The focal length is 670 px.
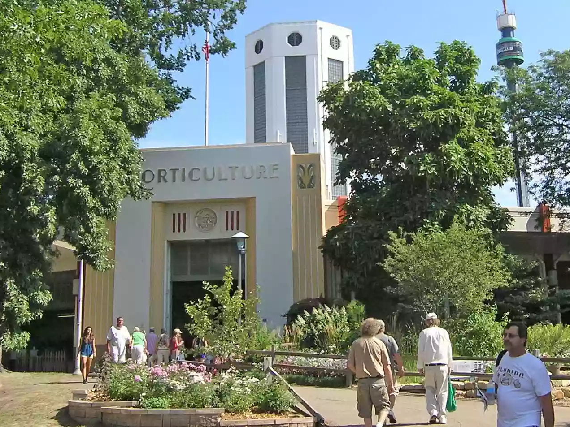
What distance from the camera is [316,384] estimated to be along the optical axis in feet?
50.0

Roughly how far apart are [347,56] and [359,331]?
186ft

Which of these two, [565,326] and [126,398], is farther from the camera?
[565,326]

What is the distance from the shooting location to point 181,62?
26.3 m

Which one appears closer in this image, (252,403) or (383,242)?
(252,403)

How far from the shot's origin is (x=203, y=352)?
51.6 ft

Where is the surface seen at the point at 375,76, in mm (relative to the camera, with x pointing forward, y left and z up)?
(23396, -3133, 4756)

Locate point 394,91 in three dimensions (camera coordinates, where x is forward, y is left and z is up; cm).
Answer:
(2220, -361, 402)

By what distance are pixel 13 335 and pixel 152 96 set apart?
8.42 meters

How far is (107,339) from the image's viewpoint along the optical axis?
1544 centimetres

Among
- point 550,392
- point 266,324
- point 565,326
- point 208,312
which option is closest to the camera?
point 550,392

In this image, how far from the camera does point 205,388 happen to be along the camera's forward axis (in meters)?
10.4

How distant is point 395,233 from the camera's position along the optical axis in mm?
20776

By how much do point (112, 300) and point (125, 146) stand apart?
29.5 feet

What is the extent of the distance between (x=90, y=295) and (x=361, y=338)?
1830cm

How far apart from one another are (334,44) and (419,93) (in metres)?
49.2

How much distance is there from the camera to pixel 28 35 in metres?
8.27

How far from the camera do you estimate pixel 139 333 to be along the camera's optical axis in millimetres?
17303

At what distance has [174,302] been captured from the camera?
83.5 ft

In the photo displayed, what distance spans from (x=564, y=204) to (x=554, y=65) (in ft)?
16.3

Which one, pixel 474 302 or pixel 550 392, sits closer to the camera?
pixel 550 392

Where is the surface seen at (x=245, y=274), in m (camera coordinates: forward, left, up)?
(24.66, 1.44, -2.26)

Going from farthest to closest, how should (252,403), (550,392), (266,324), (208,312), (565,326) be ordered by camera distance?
(266,324)
(565,326)
(208,312)
(252,403)
(550,392)
